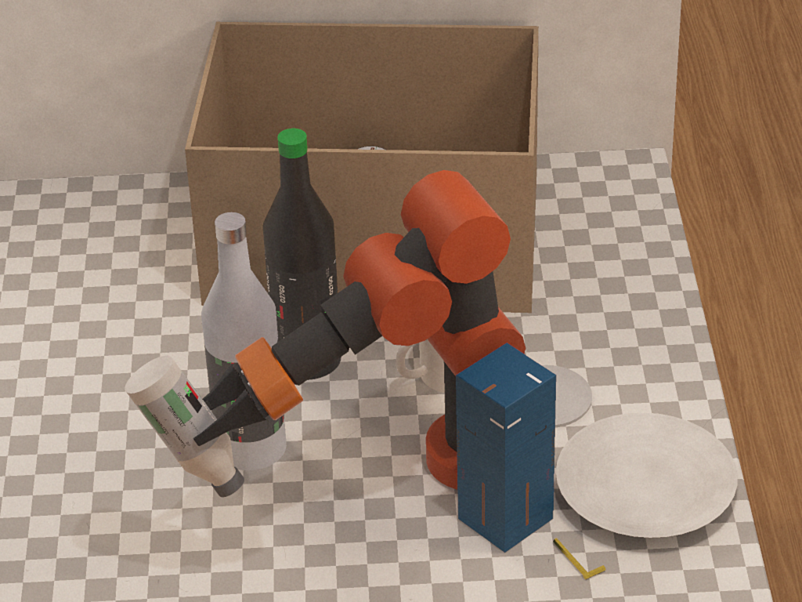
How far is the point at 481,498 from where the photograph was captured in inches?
89.81

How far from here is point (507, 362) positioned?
2223mm

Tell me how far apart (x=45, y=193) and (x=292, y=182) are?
53.7 cm

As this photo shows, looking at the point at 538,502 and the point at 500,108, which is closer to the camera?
the point at 538,502

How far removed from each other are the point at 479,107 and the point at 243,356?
62.3 centimetres

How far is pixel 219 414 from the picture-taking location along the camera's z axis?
2365mm

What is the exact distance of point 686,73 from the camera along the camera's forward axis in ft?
13.60

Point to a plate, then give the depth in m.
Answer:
(646, 475), 2.373 m

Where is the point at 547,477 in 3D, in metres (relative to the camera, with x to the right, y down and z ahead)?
(0.147, 0.178, 2.285)

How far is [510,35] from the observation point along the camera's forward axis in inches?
104.64

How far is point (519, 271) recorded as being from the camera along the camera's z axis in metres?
2.55

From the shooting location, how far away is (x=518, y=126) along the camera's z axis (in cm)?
273.8

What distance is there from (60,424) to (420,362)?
0.40m

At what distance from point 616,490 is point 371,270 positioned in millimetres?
381

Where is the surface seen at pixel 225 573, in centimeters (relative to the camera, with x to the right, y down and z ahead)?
(-17.6, 27.4, 228.5)

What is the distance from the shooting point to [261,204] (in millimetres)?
2519

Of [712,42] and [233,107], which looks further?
[712,42]

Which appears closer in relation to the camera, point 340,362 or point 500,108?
point 340,362
